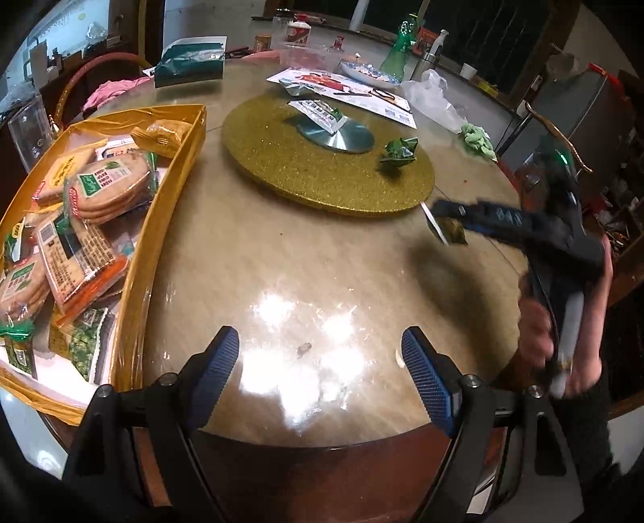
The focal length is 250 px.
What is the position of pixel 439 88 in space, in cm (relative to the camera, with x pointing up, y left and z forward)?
(49.5, -33.4, 49.8)

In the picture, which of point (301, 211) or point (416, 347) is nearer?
point (416, 347)

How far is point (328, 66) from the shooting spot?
495 mm

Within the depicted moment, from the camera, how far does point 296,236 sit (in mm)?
242

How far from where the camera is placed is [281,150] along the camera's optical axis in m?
0.278

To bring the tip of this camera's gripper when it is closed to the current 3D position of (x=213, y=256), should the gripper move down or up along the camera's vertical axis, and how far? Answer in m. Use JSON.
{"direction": "up", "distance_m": 0.044}

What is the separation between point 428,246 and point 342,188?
0.125 m

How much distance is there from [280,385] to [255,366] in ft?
0.078

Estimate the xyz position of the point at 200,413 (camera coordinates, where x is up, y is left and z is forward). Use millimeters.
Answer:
(-51, 41, 68)

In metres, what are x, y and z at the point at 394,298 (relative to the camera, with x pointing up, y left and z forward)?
(-0.032, -0.072, 0.232)

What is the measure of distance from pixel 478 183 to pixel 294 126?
37.7 cm

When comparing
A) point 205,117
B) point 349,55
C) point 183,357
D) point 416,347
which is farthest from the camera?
point 349,55

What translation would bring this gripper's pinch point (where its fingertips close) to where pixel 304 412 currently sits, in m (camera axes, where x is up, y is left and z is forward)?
(-0.075, 0.011, 0.032)

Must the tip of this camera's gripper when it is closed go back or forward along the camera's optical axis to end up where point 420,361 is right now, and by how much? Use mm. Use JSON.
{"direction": "back", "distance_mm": 38}

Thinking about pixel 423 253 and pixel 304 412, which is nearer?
pixel 304 412

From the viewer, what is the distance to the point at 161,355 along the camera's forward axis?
0.510 ft

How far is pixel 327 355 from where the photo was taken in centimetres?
19.0

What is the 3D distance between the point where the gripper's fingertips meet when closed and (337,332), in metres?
0.076

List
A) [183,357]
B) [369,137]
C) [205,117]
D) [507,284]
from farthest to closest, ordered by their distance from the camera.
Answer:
1. [369,137]
2. [507,284]
3. [205,117]
4. [183,357]

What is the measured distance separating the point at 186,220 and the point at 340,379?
207 millimetres

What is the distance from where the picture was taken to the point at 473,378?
0.234 ft

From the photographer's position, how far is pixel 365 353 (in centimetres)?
19.8

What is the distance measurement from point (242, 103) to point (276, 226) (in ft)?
0.841

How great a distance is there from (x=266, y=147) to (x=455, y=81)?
5.363 feet

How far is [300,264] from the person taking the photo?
22.7 cm

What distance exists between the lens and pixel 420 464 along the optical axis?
15.1 cm
